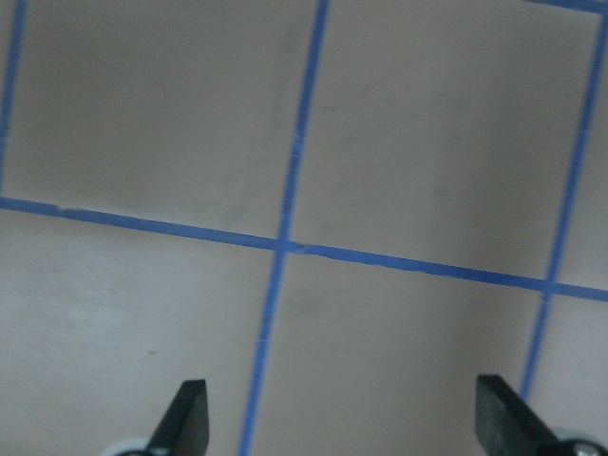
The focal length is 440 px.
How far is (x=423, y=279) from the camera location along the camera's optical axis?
1.256 feet

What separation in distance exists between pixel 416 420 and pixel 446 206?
192 millimetres

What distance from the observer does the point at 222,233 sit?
375mm

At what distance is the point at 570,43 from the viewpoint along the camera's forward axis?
0.367 metres

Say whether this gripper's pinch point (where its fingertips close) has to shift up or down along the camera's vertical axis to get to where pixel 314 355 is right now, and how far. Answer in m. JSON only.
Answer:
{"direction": "down", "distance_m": 0.054}

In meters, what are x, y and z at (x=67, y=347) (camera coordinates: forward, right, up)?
(0.381, -0.206, -0.103)

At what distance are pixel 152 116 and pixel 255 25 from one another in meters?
0.113

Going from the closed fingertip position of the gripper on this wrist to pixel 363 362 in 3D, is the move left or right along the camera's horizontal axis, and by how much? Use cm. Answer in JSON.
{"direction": "right", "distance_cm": 3.9}

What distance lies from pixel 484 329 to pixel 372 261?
0.380 ft

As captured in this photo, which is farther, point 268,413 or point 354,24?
point 268,413

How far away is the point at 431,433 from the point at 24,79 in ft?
1.516

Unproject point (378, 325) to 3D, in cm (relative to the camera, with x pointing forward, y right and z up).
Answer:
(38.6, 6.3, -8.5)

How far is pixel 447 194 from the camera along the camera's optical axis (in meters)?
0.377

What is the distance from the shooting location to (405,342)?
38.8 centimetres

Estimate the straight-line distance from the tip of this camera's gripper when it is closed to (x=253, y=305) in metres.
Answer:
0.229

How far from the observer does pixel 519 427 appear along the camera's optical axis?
11.5cm

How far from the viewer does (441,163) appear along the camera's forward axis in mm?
374

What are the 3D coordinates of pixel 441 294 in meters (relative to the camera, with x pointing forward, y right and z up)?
(0.385, 0.118, -0.058)

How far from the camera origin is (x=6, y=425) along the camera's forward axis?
0.385 m

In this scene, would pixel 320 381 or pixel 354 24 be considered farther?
pixel 320 381

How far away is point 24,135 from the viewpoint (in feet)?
1.194

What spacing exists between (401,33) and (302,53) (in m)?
0.083

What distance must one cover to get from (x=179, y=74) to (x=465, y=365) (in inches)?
13.78

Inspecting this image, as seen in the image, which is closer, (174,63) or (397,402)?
(174,63)

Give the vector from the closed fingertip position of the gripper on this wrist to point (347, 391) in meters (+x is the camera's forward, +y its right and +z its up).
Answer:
(0.230, 0.025, -0.087)
